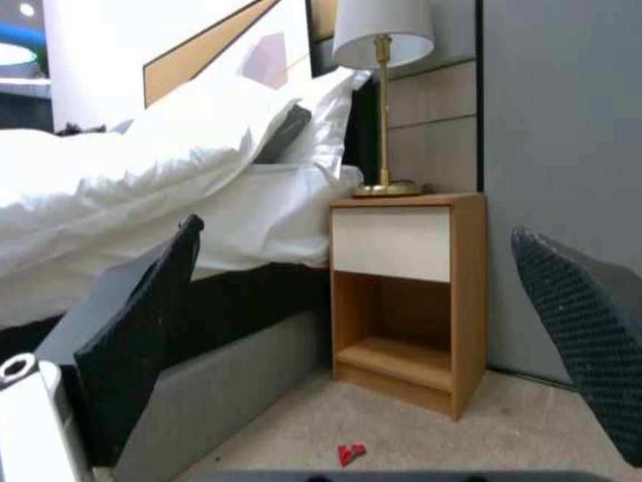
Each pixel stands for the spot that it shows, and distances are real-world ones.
The Euclidean distance from point (558, 454) to point (211, 367) measures 31.3 inches.
Point (241, 105) sits 38.3 inches from the camera.
Comparing how far point (234, 174) and point (69, 332) are from the camera, the nearer is point (69, 332).
The camera's distance to point (211, 367) comes out to 34.3 inches.
Between point (558, 454) and point (295, 133), the one lying at greater depth is point (295, 133).
The distance between the lens and point (382, 107) is 45.5 inches.
